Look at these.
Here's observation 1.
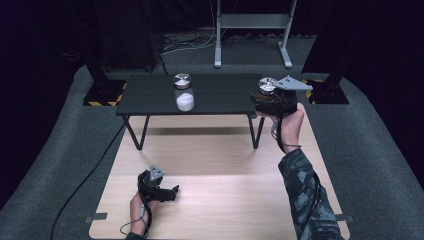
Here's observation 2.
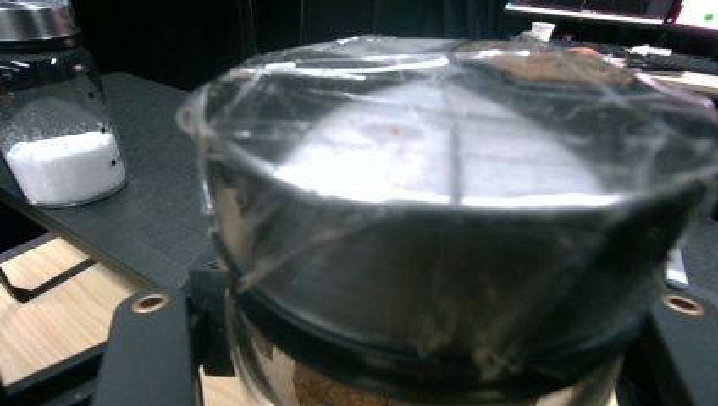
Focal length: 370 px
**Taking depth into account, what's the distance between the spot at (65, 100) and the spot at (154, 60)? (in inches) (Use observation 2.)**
47.0 inches

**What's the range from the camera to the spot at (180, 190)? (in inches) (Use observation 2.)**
10.5 inches

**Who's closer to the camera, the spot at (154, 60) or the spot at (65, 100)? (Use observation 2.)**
the spot at (65, 100)

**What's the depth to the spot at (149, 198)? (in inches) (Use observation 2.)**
10.0 inches

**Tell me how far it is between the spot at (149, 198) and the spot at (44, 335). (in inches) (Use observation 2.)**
10.8 inches

